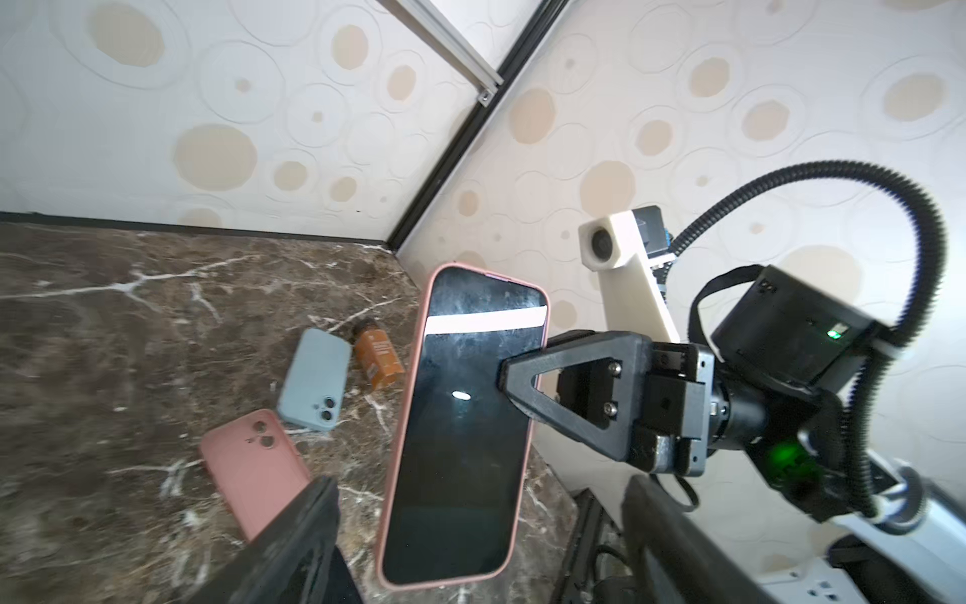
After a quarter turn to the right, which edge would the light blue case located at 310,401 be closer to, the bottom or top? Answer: top
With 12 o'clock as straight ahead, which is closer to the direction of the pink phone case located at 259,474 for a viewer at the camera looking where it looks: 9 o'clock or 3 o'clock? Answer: 9 o'clock
